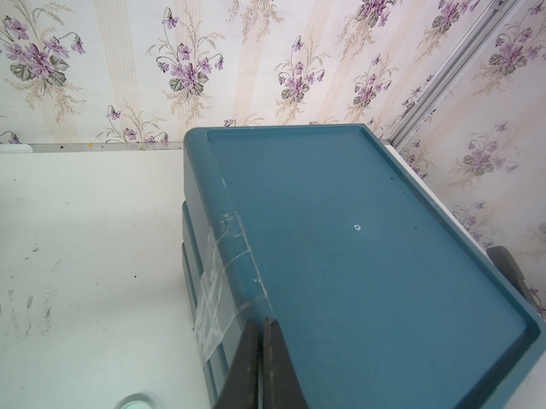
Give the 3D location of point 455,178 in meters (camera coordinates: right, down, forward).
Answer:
(0.523, -0.072, 0.676)

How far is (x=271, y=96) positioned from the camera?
513mm

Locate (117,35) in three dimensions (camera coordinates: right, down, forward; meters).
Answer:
(-0.232, -0.237, 0.333)

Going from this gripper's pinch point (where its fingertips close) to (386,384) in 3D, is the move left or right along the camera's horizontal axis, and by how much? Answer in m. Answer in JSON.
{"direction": "right", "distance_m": 0.059}

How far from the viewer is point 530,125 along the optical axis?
54.1 centimetres

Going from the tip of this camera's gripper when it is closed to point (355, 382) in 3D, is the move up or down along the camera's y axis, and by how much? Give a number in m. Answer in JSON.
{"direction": "down", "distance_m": 0.030}

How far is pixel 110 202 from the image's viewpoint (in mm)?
353

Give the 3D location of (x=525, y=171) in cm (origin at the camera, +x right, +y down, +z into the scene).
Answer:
(59.1, -7.3, 55.6)

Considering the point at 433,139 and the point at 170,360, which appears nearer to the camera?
the point at 170,360

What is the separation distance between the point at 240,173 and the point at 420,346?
0.482 ft

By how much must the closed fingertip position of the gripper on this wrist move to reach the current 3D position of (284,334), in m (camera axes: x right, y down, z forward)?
(0.008, 0.008, 0.014)

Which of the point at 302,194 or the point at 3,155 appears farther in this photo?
the point at 3,155

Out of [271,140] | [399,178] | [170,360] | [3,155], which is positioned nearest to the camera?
[271,140]

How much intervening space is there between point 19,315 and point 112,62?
34.5cm

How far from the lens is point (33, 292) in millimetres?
262

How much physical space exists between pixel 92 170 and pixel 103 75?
146 millimetres

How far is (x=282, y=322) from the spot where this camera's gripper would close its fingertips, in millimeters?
18

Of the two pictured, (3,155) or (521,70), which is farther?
(521,70)

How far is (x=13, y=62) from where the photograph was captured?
0.311m

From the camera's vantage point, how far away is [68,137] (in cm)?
40.5

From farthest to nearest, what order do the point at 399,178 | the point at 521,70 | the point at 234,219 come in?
the point at 521,70 → the point at 399,178 → the point at 234,219

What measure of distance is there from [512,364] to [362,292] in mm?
95

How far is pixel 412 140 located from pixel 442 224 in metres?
0.678

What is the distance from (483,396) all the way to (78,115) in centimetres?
57.3

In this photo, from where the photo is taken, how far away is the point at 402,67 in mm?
592

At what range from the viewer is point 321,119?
62.1 cm

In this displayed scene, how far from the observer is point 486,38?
22.40 inches
